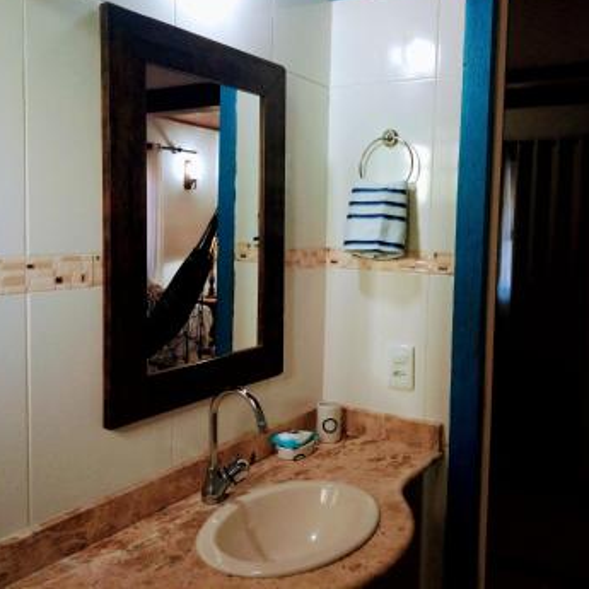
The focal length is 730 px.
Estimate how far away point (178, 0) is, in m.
1.495
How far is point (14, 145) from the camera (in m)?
1.241
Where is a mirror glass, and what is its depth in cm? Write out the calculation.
Position in the image: (198, 217)
Edges: (198, 77), (198, 361)
Size in the image = 361 - 77 = 284 px
True size ~ 62.3 cm
Distance = focal length * true size / size in the image = 730 * 62.3 / 284 = 160.1 cm
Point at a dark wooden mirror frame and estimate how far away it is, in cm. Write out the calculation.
Position in the image: (128, 215)
Edges: (176, 28), (176, 407)
Size in the image = 407 - 28 = 379 px
True size ~ 73.8 cm
Distance = focal length * true size / size in the image = 730 * 73.8 / 379 = 142.1 cm
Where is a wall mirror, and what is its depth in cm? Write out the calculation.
Position in the image: (186, 215)
Edges: (183, 31), (186, 403)
Size in the image = sqrt((186 - 183)**2 + (403 - 31)**2) = 372 px
True size ~ 79.2 cm
Distance = focal length * true size / size in the image = 730 * 79.2 / 372 = 155.4 cm
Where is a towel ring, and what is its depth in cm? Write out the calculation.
Position in the image: (390, 144)
Edges: (362, 152), (417, 154)
Size in the image = sqrt((417 - 362)**2 + (154 - 152)**2) = 55 px
True size ~ 14.0 cm
Distance = focal length * true size / size in the image = 730 * 14.0 / 55 = 185.8 cm
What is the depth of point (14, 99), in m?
1.237
